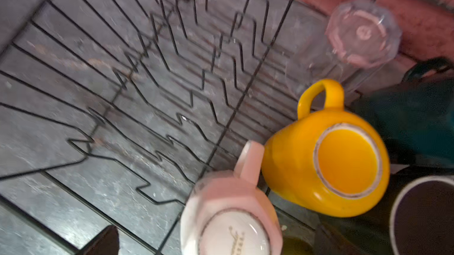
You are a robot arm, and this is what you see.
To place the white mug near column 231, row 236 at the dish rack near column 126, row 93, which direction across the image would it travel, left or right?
left
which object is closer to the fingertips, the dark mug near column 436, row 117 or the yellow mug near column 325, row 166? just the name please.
the yellow mug
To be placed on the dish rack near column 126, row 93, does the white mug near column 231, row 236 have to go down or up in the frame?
up
